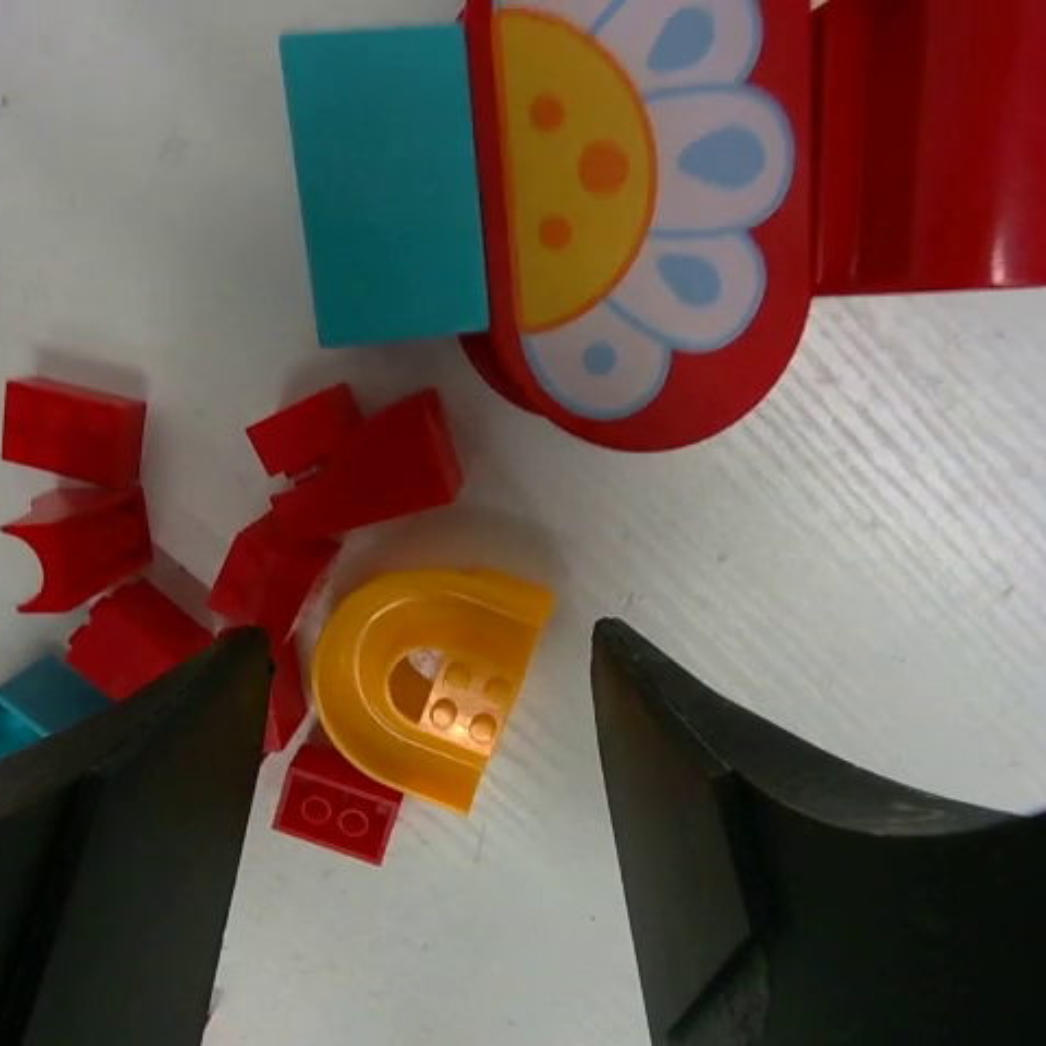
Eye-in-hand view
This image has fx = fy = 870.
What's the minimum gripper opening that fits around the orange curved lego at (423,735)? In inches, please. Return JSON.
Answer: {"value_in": 1.5}
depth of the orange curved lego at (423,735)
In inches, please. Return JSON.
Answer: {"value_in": 6.4}
